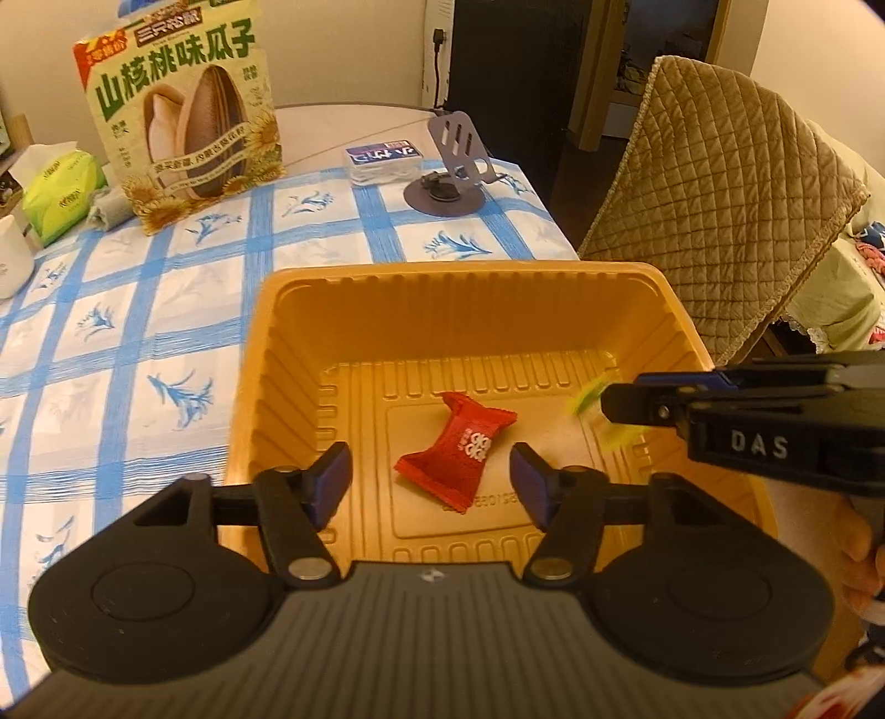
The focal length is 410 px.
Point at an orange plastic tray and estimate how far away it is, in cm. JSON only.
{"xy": [352, 353], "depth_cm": 27.7}
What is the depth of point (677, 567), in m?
0.053
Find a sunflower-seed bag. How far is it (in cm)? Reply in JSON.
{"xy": [176, 86], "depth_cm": 28.8}
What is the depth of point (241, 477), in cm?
16.3
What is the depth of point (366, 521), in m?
0.217
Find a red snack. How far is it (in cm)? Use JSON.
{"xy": [449, 468], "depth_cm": 22.3}
